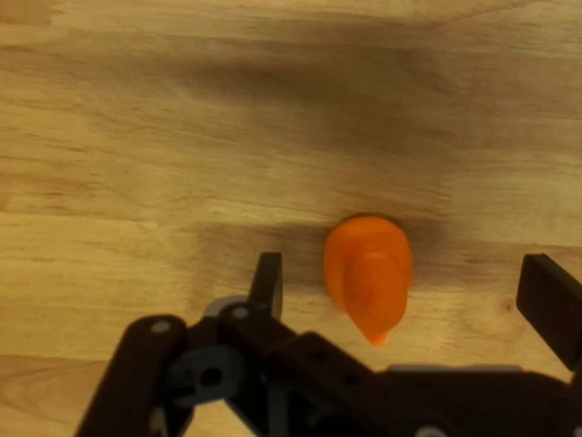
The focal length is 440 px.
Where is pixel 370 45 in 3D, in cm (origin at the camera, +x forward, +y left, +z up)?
(16.5, -3.0, 6.4)

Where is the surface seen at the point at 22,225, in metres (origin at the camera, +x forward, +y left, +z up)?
(0.202, 0.117, -0.003)

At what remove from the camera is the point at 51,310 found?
218 mm

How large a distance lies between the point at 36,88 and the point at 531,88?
0.630ft

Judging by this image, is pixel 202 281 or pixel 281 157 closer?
pixel 281 157

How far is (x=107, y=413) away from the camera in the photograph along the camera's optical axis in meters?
0.08

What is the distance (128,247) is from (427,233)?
0.432 ft

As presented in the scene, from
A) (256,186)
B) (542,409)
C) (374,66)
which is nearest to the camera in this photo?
(542,409)

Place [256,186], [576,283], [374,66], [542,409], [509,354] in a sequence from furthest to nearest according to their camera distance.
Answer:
[509,354]
[256,186]
[374,66]
[576,283]
[542,409]

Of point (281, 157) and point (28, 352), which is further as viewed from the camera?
point (28, 352)

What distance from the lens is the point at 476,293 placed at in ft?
0.65

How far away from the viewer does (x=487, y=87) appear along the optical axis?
167 mm

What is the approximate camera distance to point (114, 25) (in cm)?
17.1

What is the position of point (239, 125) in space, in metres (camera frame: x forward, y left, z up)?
(0.179, 0.020, 0.037)

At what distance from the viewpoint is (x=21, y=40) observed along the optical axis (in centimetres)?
17.5

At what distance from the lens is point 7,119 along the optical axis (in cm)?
18.6

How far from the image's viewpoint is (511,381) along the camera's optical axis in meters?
0.09

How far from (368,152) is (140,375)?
0.12m

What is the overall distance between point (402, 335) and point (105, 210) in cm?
14.6

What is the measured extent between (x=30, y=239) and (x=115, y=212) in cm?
4.2

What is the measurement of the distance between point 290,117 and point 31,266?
137mm

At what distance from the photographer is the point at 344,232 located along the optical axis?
0.593 feet

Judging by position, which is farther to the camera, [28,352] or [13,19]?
[28,352]
